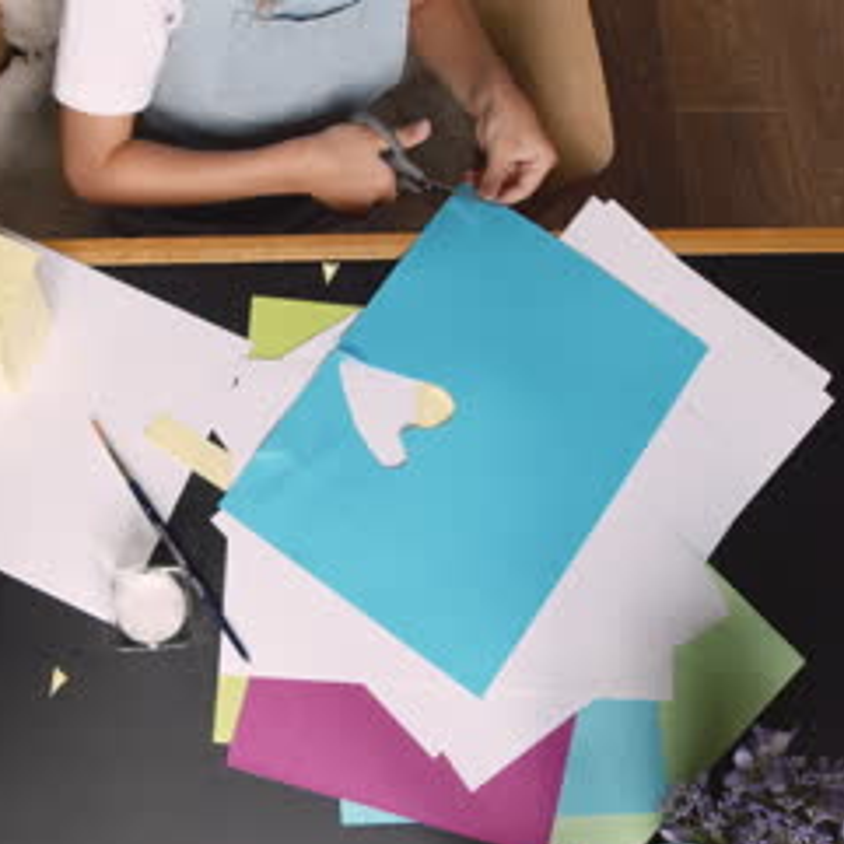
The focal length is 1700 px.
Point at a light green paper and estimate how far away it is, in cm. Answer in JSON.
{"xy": [691, 730], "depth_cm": 118.2}
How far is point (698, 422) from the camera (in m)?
1.237
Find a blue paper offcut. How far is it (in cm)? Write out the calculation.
Location: (492, 457)
Opposite edges: (358, 607), (590, 264)
Apparent size = √((590 − 358)² + (607 − 264)²) = 414 px
Real size ≈ 29.8 cm
Distance = focal length × real size / apparent size = 1700 × 29.8 / 414 = 122.4 cm
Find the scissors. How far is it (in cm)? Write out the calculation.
Location: (400, 159)
Opposite edges: (362, 113), (432, 190)
Apparent size = √((432 − 362)² + (190 − 113)²) = 104 px
Real size ≈ 8.5 cm
Distance = focal length × real size / apparent size = 1700 × 8.5 / 104 = 138.9 cm
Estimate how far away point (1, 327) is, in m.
1.176
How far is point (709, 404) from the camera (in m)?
1.241
